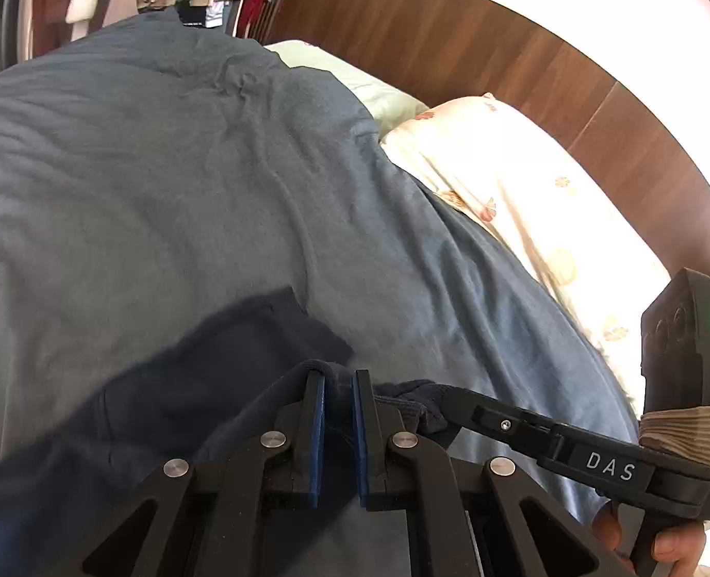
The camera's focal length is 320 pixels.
For the log: distance between the floral pillow at x=512, y=181 and the dark navy pants at x=177, y=392 in centimetres?
48.8 centimetres.
How much further from the lens than the wrinkled blue-grey duvet at x=146, y=181 is the wooden headboard at x=471, y=42 in centimetres?
28.8 centimetres.
Which sits further from the lens, the dark navy pants at x=177, y=392 or the floral pillow at x=512, y=181?
The floral pillow.
The spot at x=549, y=157 vs the spot at x=171, y=278, which is nearer the lens?
The spot at x=171, y=278.
Find the distance between the spot at x=397, y=131 and the camera. In centimetres, please.
46.6 centimetres.
How much more distant from the viewpoint is the spot at x=531, y=266 than the spot at x=444, y=560 in centimetres?
37.6 centimetres.
Quick one: depth of the spot at x=267, y=481 in centimetres?
6.2 centimetres.
